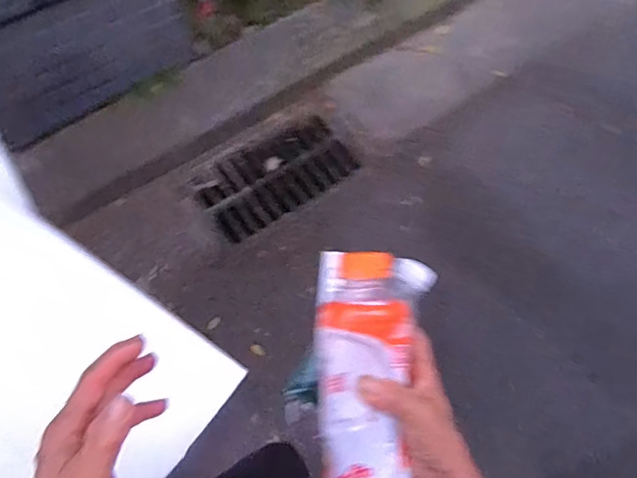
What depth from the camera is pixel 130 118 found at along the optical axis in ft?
4.59

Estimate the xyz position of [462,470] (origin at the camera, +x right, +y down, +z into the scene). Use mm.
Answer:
(113, 181, 352)

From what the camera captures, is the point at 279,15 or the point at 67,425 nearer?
the point at 67,425

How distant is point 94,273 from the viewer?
1290 mm

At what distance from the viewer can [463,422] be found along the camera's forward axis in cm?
132.9

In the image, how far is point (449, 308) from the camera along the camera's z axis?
1.42 metres

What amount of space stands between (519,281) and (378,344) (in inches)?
46.37

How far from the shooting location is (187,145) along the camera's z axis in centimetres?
145.4

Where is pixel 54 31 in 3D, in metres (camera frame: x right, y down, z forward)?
(-0.614, -0.476, 1.210)

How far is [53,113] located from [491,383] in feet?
4.46

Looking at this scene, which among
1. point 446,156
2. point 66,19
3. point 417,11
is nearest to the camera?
point 66,19

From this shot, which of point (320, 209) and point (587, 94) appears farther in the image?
point (587, 94)

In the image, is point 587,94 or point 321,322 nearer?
point 321,322

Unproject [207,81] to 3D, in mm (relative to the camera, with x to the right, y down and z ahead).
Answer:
(-317, -448, 1472)

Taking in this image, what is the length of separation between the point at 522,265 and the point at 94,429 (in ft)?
4.41

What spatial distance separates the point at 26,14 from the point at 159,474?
3.483 ft

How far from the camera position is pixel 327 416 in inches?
13.44

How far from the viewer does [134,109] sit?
1.41 meters

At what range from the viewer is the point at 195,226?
4.557 ft

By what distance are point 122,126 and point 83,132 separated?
0.10m

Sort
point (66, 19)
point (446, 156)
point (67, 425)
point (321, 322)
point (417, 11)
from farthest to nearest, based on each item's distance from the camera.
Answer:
point (417, 11) → point (446, 156) → point (66, 19) → point (321, 322) → point (67, 425)

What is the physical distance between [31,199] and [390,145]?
99.1 cm

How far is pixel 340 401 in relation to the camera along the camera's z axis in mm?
342
